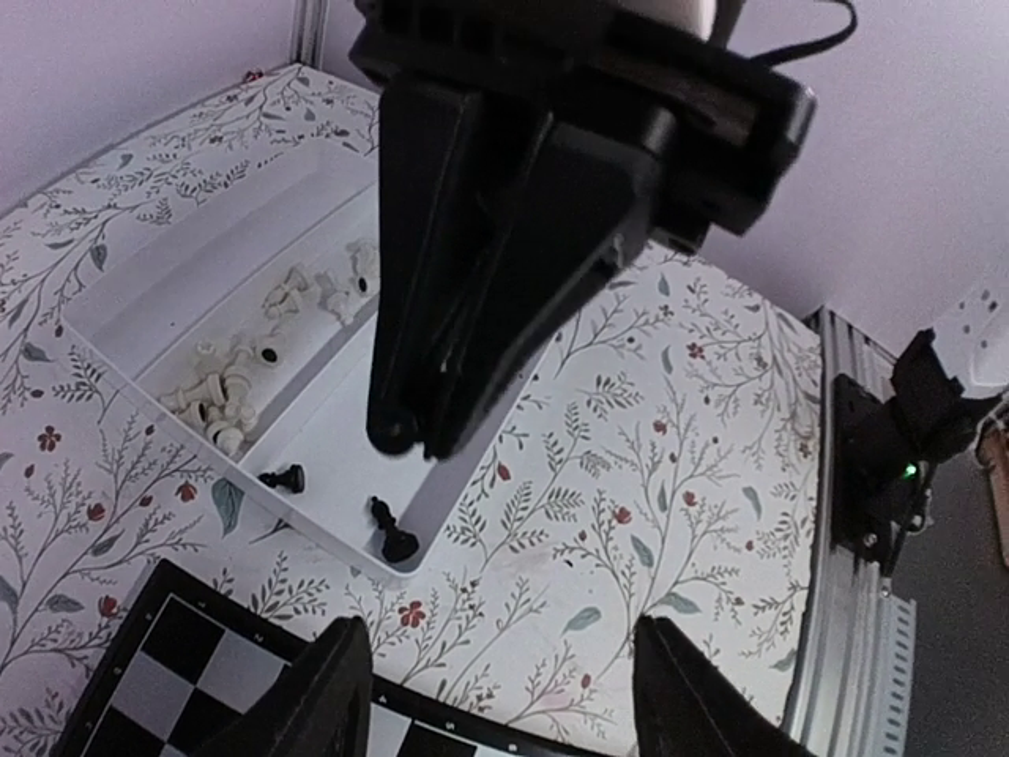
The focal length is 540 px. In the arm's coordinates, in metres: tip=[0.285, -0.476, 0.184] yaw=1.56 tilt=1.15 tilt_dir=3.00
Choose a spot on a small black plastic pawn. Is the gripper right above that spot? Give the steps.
Small black plastic pawn: at (401, 544)
Spot straight below the gripper: (401, 696)
Gap right in the picture ≈ -0.006 m
Gap up in the picture ≈ 0.076 m
Picture right, in the arm's axes = (cos(yaw), sin(yaw)) = (cos(1.56), sin(1.56)) = (0.011, 1.000)
Picture up, in the arm's axes = (-sin(yaw), cos(yaw)) = (-1.000, 0.011)
Move = gap right × picture right + gap up × picture up = -0.006 × (0.011, 1.000) + 0.076 × (-1.000, 0.011) = (-0.076, -0.005) m
Goal = tip + move = (0.285, -0.476) + (-0.076, -0.005) = (0.209, -0.481) m
Distance to move = √((-0.076)² + (-0.005)²) = 0.076 m
Lined up (within 0.02 m)? 0.076 ≥ 0.02, so no
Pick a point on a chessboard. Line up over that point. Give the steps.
Chessboard: at (191, 658)
Spot straight below the gripper: (401, 696)
Gap right in the picture ≈ -0.098 m
Gap up in the picture ≈ 0.001 m
Picture right, in the arm's axes = (cos(yaw), sin(yaw)) = (cos(1.56), sin(1.56)) = (0.011, 1.000)
Picture up, in the arm's axes = (-sin(yaw), cos(yaw)) = (-1.000, 0.011)
Move = gap right × picture right + gap up × picture up = -0.098 × (0.011, 1.000) + 0.001 × (-1.000, 0.011) = (-0.002, -0.098) m
Goal = tip + move = (0.285, -0.476) + (-0.002, -0.098) = (0.283, -0.574) m
Distance to move = √((-0.002)² + (-0.098)²) = 0.098 m
Lined up to begin with (within 0.02 m)? 0.098 ≥ 0.02, so no
